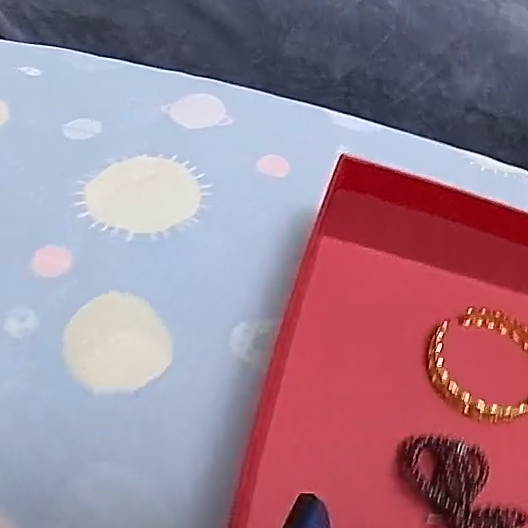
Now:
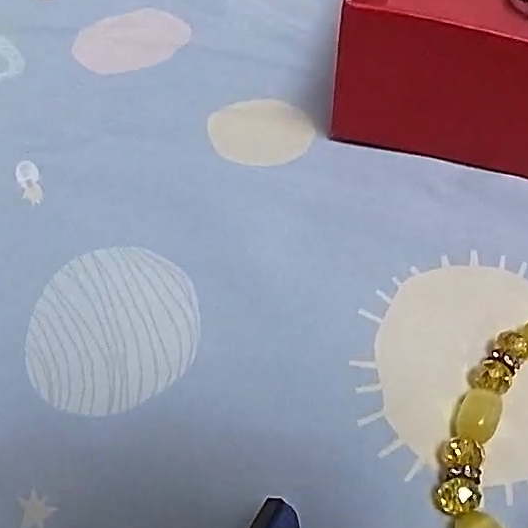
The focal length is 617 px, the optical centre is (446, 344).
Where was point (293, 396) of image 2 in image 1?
out of view
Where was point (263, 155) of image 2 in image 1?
out of view
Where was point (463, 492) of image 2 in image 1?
out of view
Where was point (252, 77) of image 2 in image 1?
out of view
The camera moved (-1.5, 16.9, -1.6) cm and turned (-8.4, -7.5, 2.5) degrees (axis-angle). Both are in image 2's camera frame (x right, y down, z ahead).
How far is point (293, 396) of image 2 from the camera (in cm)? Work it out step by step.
In image 1: out of view, so can't triangulate
Depth by eye ≈ 13.6 cm
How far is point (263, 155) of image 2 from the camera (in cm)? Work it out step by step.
In image 1: out of view, so can't triangulate
Depth by eye ≈ 17.1 cm
